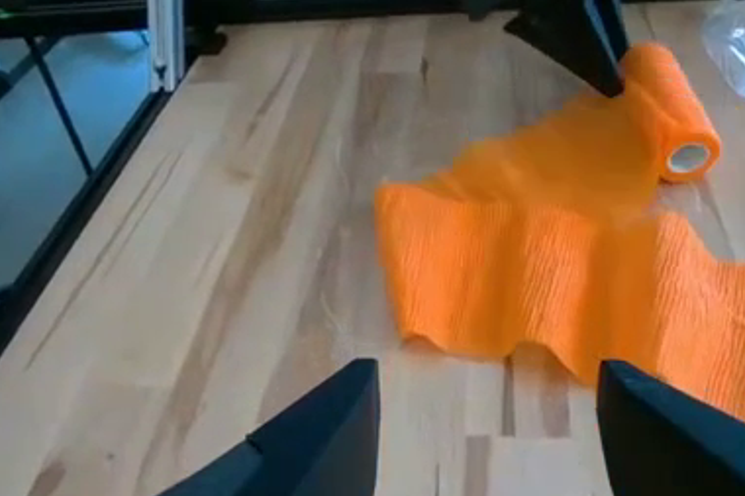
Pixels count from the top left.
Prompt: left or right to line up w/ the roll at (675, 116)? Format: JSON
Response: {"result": "right"}

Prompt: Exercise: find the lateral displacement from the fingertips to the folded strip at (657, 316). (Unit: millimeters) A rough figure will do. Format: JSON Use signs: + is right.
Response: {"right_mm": 84}

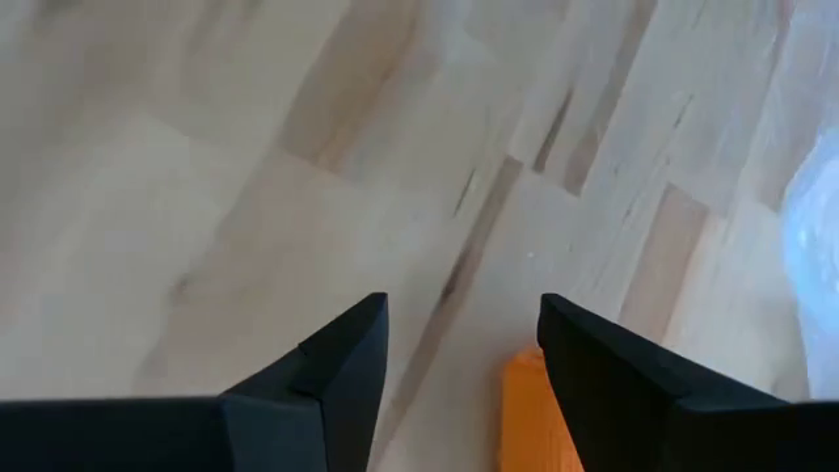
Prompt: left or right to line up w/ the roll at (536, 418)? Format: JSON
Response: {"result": "right"}

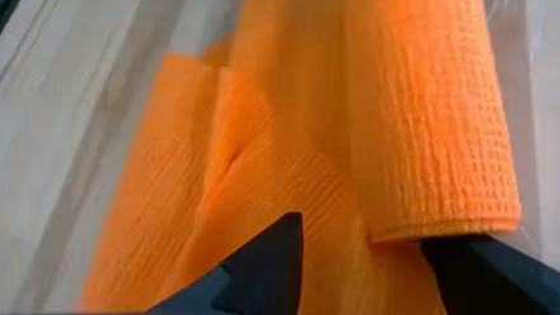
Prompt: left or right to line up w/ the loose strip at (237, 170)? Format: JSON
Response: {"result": "left"}

